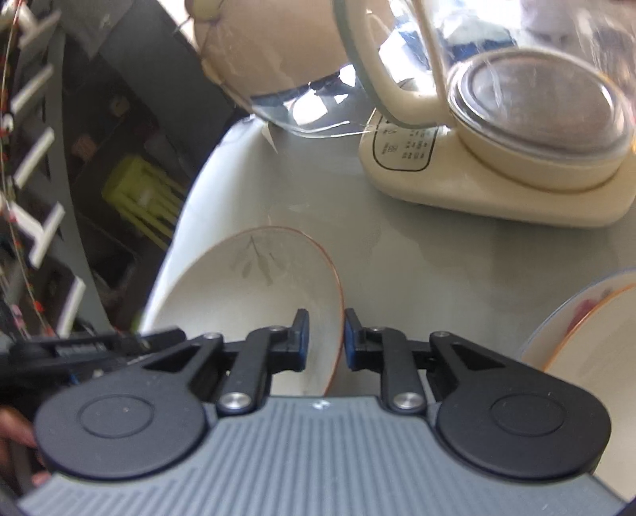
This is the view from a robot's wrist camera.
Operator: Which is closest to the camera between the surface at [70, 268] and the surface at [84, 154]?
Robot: It looks like the surface at [70, 268] is nearer.
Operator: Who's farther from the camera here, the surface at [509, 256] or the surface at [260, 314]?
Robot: The surface at [260, 314].
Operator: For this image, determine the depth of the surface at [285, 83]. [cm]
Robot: It's roughly 26.1 cm from the lens.
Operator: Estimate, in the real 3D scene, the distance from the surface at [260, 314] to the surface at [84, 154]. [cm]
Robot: ~199.9 cm
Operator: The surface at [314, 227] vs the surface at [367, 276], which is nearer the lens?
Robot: The surface at [367, 276] is nearer the lens.
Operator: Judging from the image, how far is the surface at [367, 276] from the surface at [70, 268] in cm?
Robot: I get 151.0 cm.
